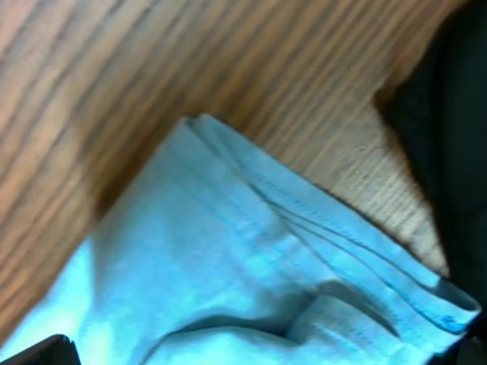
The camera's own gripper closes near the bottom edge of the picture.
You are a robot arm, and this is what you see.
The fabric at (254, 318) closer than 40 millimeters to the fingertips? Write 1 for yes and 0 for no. 0
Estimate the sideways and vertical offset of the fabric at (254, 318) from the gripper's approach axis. 6 millimeters left / 44 millimeters down
